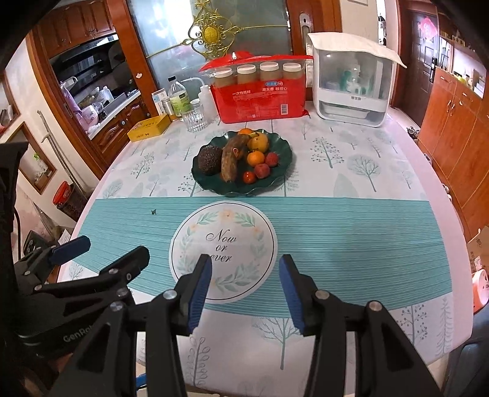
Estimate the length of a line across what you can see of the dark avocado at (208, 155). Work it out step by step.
Real span ~ 7.1 cm
Edge pixels: (207, 175), (209, 144)
Apparent span = sqrt((209 - 207)**2 + (175 - 144)**2) = 31 px
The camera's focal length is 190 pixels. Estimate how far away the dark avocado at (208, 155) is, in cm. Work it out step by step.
Depth = focal length * real span / apparent span = 190 * 7.1 / 31 = 43.5 cm
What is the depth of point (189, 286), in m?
0.085
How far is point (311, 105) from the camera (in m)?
0.601
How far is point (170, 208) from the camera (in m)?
0.407
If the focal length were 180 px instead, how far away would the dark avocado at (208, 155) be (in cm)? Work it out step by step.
Depth = focal length * real span / apparent span = 180 * 7.1 / 31 = 41.2 cm
